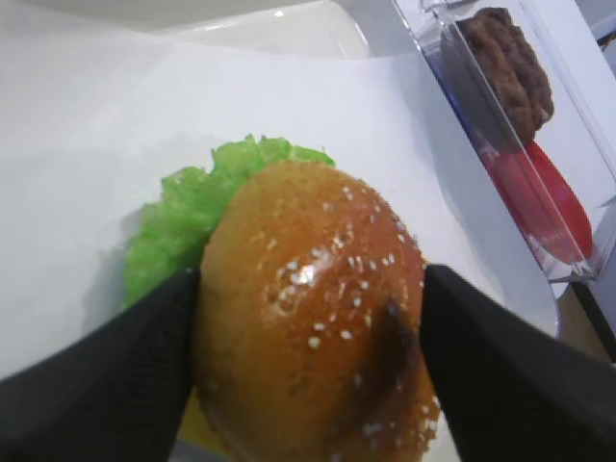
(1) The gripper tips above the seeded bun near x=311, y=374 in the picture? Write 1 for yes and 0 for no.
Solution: 1
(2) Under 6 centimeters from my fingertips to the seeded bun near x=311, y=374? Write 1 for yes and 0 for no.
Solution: 1
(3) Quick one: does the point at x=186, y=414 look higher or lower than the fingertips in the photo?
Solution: lower
